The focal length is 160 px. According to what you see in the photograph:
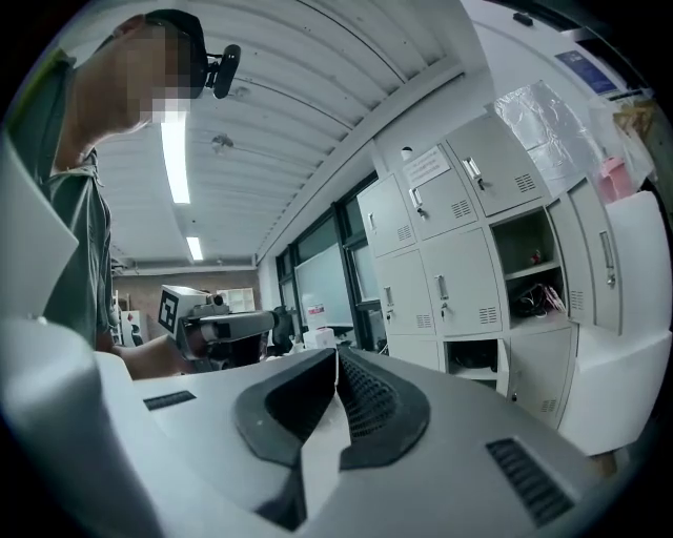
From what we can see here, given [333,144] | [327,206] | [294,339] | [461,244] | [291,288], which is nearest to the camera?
[461,244]

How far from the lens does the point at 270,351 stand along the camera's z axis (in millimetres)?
2658

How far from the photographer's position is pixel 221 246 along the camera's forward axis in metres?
3.432

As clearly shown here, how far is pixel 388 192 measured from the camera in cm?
80.9

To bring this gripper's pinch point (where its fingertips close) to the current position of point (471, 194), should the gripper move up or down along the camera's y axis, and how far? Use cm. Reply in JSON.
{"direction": "up", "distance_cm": 36.6}

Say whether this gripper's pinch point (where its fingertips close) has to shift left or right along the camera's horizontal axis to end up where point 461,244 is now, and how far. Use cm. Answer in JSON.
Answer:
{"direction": "right", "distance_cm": 52.1}

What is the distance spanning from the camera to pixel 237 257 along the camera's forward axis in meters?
4.207

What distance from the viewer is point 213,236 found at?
291.6cm

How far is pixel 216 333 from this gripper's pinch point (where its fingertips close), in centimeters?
16.3

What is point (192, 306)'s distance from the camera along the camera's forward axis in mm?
189

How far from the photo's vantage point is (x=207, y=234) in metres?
2.755

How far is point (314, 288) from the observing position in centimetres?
286.1

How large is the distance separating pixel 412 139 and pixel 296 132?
1159 millimetres

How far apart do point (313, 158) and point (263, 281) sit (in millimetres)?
3478

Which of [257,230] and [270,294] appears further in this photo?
[270,294]

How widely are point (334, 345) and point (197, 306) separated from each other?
1893mm

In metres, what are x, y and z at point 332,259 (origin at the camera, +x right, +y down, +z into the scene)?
(-0.054, -0.191, 2.439)

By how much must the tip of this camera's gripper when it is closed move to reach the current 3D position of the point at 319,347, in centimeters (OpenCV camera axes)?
(-19.1, 82.6, 162.6)

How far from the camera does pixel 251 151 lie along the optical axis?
4.604ft

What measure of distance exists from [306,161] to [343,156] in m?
0.487

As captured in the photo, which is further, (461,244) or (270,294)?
(270,294)

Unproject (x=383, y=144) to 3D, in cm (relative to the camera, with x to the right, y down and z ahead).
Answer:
(45.8, -124.1, 127.8)

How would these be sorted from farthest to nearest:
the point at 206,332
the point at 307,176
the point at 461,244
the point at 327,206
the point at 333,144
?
1. the point at 327,206
2. the point at 307,176
3. the point at 333,144
4. the point at 461,244
5. the point at 206,332

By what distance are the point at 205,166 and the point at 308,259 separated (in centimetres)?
228.1

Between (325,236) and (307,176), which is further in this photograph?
(325,236)

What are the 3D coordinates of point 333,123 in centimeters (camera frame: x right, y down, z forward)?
(-2.5, -153.1, 129.2)

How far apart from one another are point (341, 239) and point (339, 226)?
19.9 centimetres
